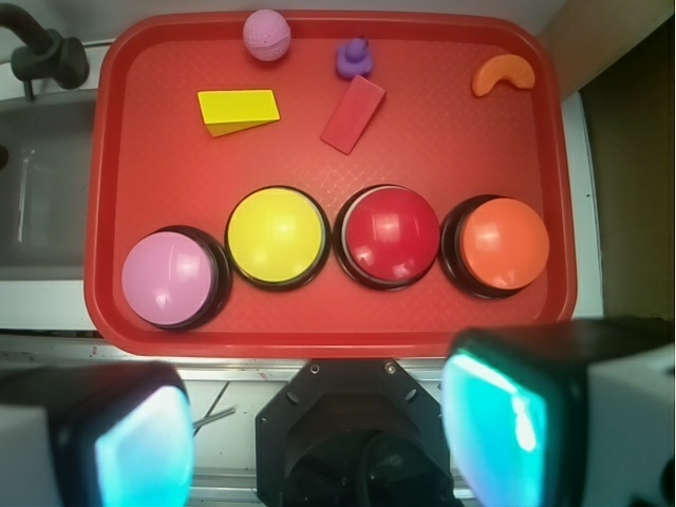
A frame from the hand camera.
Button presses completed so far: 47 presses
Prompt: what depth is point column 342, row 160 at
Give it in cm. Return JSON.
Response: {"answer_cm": 30.1}

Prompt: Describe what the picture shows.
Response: A tray next to a sink holds four domed buttons and a few small toys and blocks, with parts of a gripper at the bottom of the view.

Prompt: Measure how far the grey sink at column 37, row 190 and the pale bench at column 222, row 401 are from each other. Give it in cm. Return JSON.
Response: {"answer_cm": 26.2}

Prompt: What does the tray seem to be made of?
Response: The tray seems to be made of plastic.

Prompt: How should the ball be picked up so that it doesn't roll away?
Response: Grip it gently from both sides.

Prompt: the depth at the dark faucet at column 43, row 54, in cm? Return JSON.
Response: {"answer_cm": 27.8}

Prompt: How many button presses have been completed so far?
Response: 47 presses have been completed so far.

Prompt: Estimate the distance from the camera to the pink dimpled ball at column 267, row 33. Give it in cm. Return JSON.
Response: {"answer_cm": 27.4}

